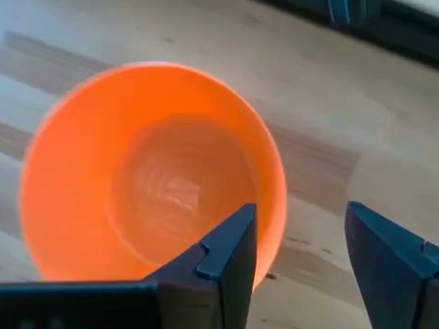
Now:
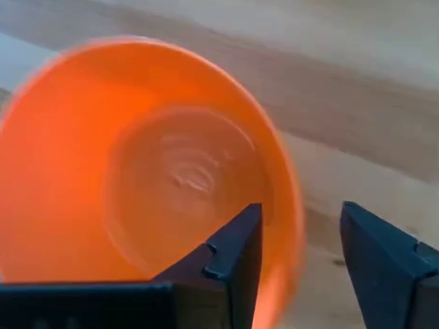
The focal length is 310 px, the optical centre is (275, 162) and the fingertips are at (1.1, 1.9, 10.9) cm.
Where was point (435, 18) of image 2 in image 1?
[343, 97]
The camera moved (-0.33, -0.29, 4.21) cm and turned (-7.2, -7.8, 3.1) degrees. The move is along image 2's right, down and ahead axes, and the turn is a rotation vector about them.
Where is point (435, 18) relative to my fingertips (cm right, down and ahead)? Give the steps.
Same point in image 1: (343, 97)
Lens distortion: small
With the camera's turn undone = (343, 97) rotated by (7.2, 7.8, -3.1) degrees = (387, 46)
Shift in x = 387 - 435 = -48 px
Pixels from centre = 387 - 275 = 112 px
Depth = (focal length * move right - pixels from centre * move ahead) / shift = (310 * (-0.33) - 112 * 4.21) / (-48) = (-102.3 - 471.52) / (-48) = -573.82 / (-48) = 12.0 cm
Right of the camera = (x - centre x) * depth / focal length = (435 - 275) * 12.0 / 310 = 6.2 cm
Down from the camera = (y - centre y) * depth / focal length = (18 - 162) * 12.0 / 310 = -5.6 cm
From the fingertips = (right, down, depth) - fingertips = (6.2, -5.6, 12.0) - (1.1, 1.9, 10.9) = (5.1, -7.5, 1.1) cm
Between the fingers? no
